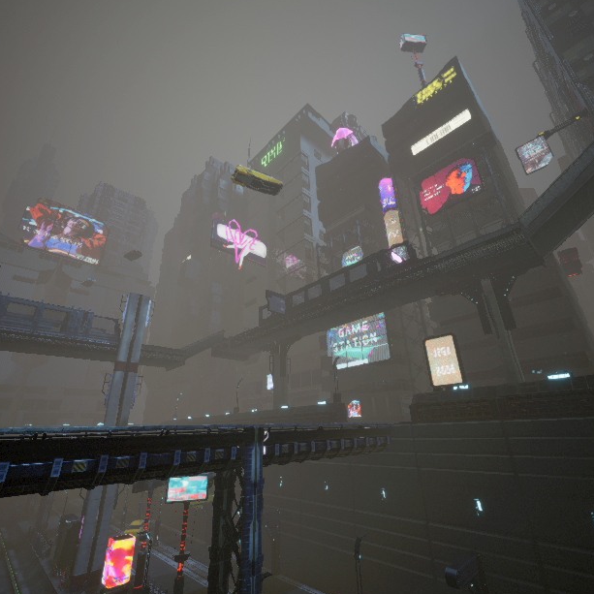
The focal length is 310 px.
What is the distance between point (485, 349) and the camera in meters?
29.8

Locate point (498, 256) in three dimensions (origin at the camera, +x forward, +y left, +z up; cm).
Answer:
(2282, -1500, 304)

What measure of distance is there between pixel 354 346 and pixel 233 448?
1126 inches

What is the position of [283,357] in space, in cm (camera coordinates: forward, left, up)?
(4092, 175, -789)

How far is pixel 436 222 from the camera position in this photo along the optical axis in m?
38.5

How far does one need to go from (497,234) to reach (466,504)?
1784 centimetres

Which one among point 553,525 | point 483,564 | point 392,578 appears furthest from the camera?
point 392,578

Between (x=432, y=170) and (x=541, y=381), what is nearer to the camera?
(x=541, y=381)

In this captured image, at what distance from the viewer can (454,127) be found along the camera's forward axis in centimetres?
3822

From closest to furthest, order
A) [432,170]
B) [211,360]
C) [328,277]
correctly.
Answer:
[328,277]
[432,170]
[211,360]

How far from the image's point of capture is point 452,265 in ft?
80.0

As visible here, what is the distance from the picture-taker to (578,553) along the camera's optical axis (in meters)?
15.0

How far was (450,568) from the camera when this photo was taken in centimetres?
1602

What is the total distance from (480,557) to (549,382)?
10.9 metres

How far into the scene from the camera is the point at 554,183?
67.9 ft

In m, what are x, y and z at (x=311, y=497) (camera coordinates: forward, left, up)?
(27.70, -1.33, -17.88)

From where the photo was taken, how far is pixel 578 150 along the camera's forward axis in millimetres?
42830

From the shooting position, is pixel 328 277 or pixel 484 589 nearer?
pixel 484 589

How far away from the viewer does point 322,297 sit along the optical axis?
111ft

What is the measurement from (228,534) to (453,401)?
16.1 metres

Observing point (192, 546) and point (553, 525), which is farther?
point (192, 546)

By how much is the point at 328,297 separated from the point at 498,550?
22.5 metres

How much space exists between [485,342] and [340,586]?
24759 millimetres
